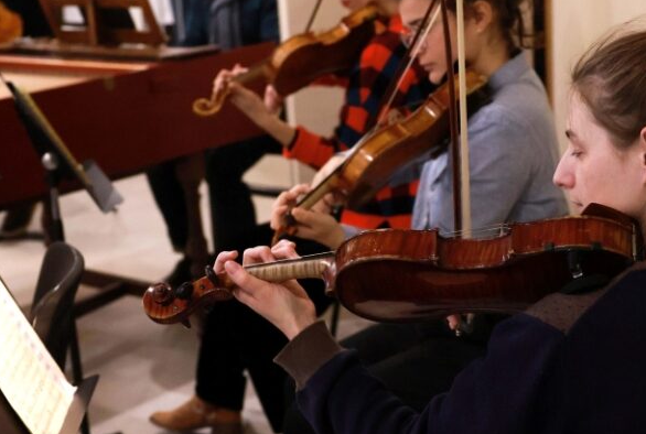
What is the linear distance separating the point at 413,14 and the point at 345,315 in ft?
5.11

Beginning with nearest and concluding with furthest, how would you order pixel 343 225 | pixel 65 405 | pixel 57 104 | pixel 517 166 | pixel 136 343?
pixel 65 405
pixel 517 166
pixel 343 225
pixel 57 104
pixel 136 343

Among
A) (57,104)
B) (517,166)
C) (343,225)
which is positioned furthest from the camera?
(57,104)

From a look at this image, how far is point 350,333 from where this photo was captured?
3131mm

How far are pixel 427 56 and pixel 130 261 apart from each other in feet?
7.57

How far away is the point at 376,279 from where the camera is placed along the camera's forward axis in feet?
4.05

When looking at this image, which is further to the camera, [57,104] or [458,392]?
[57,104]

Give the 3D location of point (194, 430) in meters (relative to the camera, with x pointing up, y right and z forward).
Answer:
(-0.53, -0.32, 2.61)

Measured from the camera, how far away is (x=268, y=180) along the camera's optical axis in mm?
4850

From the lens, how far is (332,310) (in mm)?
3008

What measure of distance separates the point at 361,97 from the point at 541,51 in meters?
0.43

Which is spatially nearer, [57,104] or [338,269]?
[338,269]

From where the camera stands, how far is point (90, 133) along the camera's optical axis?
2.77m

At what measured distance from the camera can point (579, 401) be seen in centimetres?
100

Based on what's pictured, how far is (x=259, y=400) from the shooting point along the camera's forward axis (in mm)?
2521

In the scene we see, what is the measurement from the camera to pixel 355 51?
8.52ft

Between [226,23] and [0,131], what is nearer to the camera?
[0,131]

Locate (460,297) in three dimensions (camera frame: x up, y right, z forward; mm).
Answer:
(-94, 160, 1213)

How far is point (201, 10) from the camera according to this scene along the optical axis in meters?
3.62

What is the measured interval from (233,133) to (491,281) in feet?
6.70

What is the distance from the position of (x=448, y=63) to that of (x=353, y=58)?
107 cm

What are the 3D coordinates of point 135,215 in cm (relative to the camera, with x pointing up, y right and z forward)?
(1, -82, 458)

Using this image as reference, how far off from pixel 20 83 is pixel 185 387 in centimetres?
102
